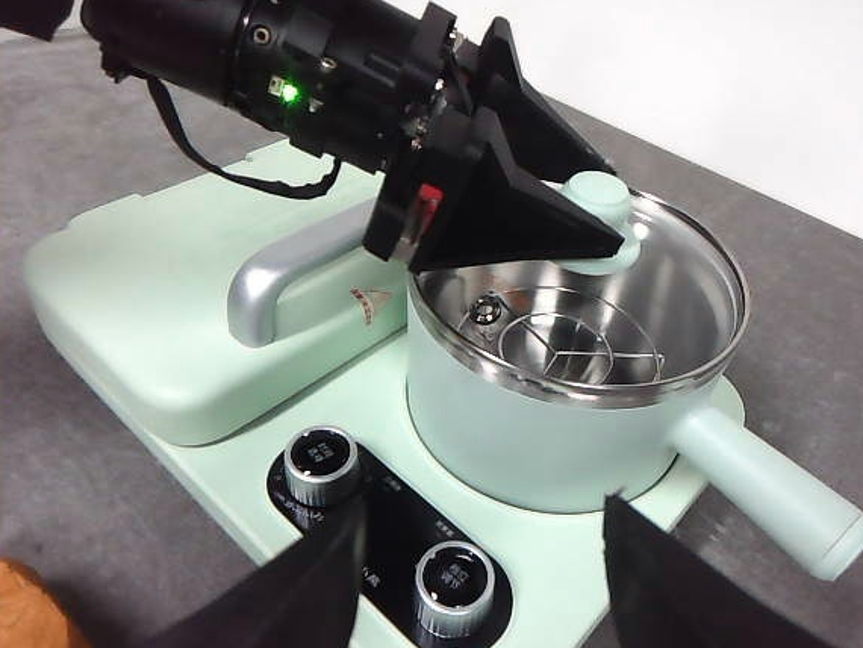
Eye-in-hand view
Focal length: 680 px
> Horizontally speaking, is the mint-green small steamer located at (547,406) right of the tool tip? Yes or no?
yes
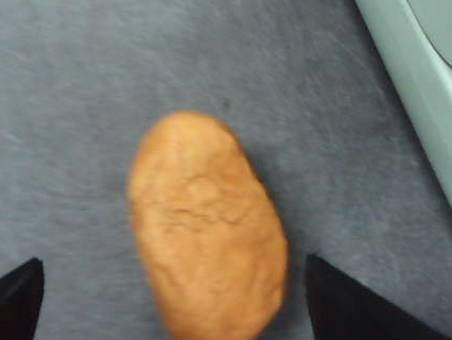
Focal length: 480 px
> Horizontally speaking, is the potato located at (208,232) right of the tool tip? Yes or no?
yes
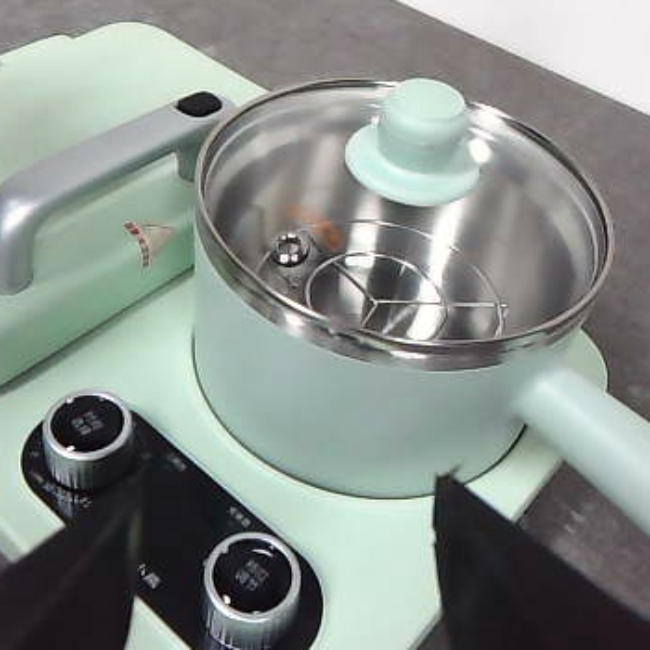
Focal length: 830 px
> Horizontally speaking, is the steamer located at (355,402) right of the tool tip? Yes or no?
yes
